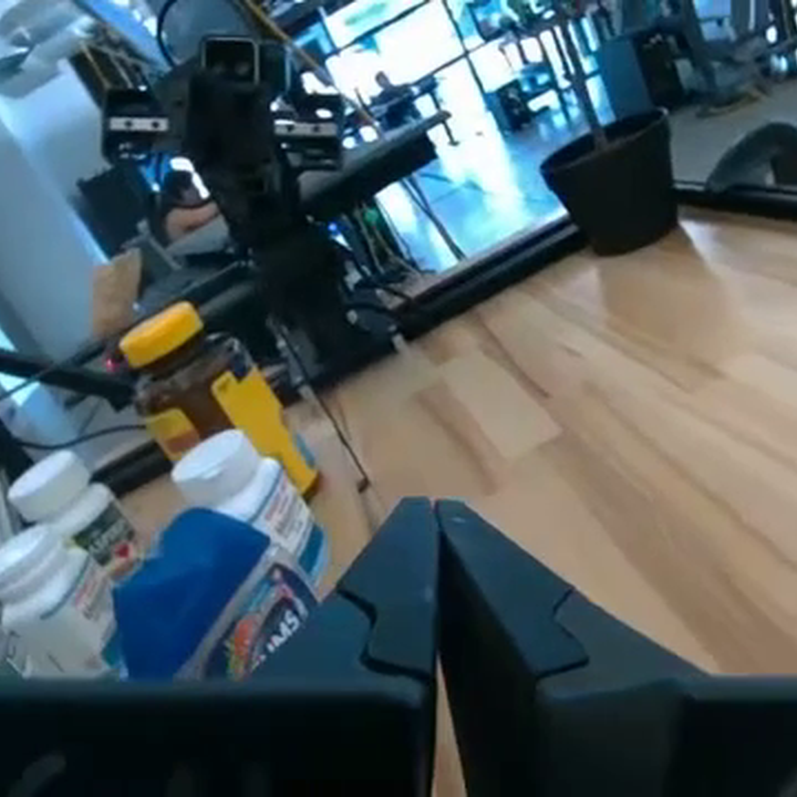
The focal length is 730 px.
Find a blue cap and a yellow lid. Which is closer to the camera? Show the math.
Blue cap: pixel (182, 585), depth: about 23.8 cm
Yellow lid: pixel (167, 330), depth: about 39.9 cm
Compare the depths: 23.8 < 39.9
Closer to the camera: blue cap
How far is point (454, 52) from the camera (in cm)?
404.1
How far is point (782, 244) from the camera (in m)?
0.527
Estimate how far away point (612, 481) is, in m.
0.393
